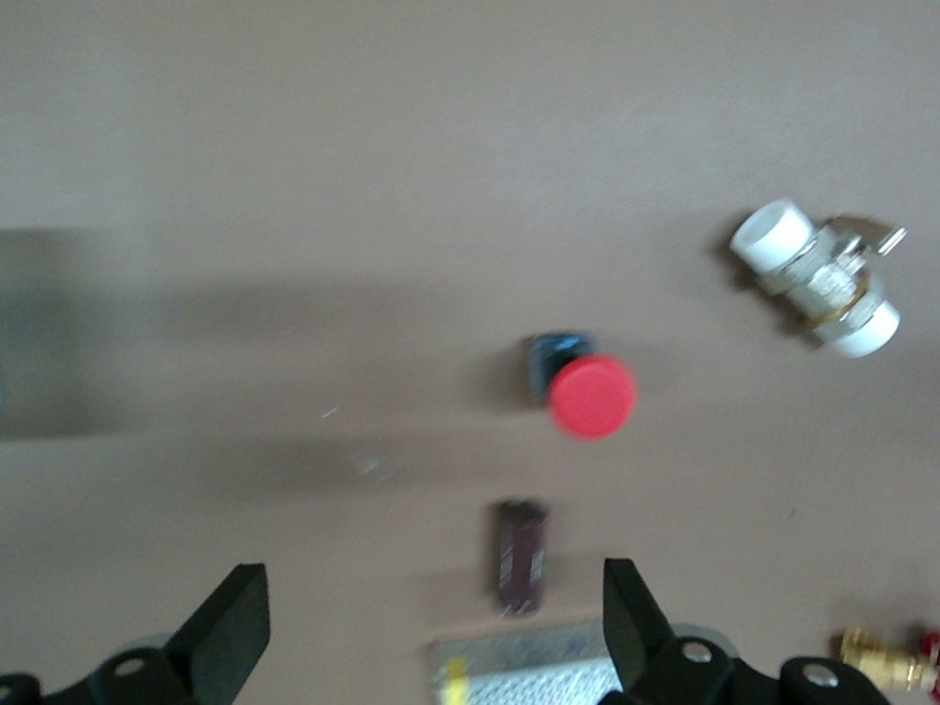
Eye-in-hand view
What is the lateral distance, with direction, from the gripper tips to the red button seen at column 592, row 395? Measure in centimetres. right 6.4 centimetres
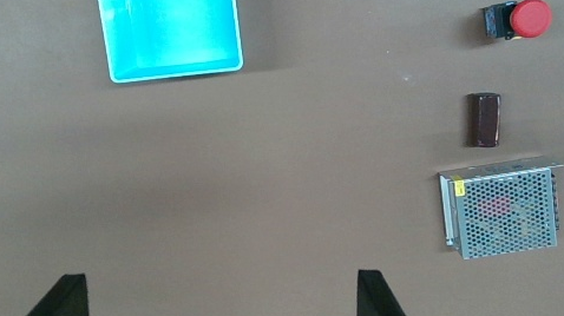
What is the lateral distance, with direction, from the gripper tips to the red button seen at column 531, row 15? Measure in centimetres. right 28.8 centimetres
